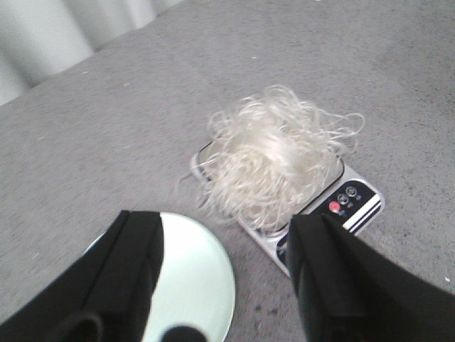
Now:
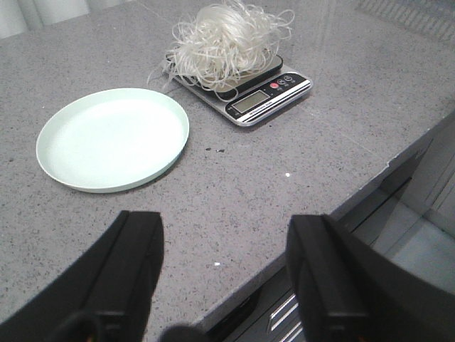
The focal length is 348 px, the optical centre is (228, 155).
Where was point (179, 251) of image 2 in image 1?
out of view
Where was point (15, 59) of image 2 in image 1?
[17, 147]
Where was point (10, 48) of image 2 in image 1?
[9, 127]
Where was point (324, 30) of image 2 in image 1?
[389, 76]
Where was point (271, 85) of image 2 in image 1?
[330, 207]
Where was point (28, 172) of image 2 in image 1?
out of view
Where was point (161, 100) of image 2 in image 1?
[196, 236]
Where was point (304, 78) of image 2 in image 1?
[373, 192]
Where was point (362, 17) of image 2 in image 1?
[437, 48]
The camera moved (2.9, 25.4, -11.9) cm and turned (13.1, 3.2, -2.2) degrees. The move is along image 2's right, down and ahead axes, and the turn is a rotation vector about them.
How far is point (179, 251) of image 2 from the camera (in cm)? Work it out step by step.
Same point in image 1: out of view, so can't triangulate
Estimated depth ≈ 34.1 cm
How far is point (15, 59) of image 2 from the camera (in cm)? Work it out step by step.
Same point in image 1: (17, 147)
Lens distortion: small
With the camera's turn undone = (17, 147) rotated by (-13.1, -3.2, 2.2) degrees = (-16, 220)
Disparity in y = 220 − 59 = 161 px
Pixels from centre = 220 − 155 = 65 px
Depth = (focal length × move down − pixels from centre × move ahead) ÷ disparity = (348 × 25.4 − 65 × (-11.9)) ÷ 161 = (8839.2 − (-773.5)) ÷ 161 = 9612.7 ÷ 161 = 59.7 cm
